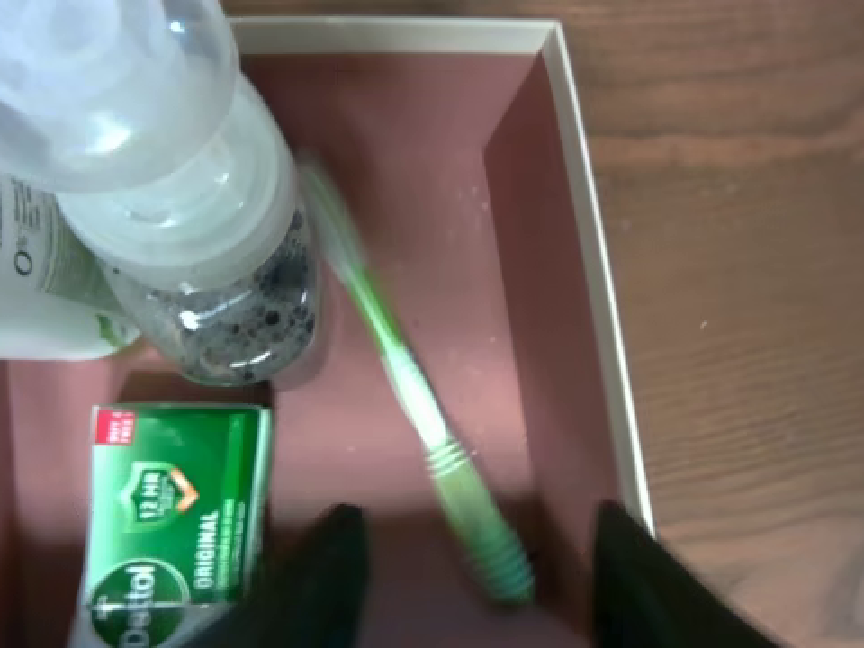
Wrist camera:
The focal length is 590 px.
Query: Starting a slow downward pan at the top of the picture, which would a viewer see before the other: the bottle located at x=92, y=90 or the green Dettol soap bar?
Result: the bottle
Query: Suppose someone insists the bottle located at x=92, y=90 is not closer to the camera than the green Dettol soap bar. Are they right or wrong?
Result: wrong
Query: To tow the green Dettol soap bar closer to the centre of the photo, which side of it should the rope be tied to, right or left?
Result: right
Query: If the green Dettol soap bar were moved to the opposite side of the gripper, would it then be to the right of the gripper from the camera's view?
Result: yes
Query: In image coordinates where y increases downward, which object has the smaller y value: the bottle located at x=92, y=90 or the green Dettol soap bar?
Result: the bottle
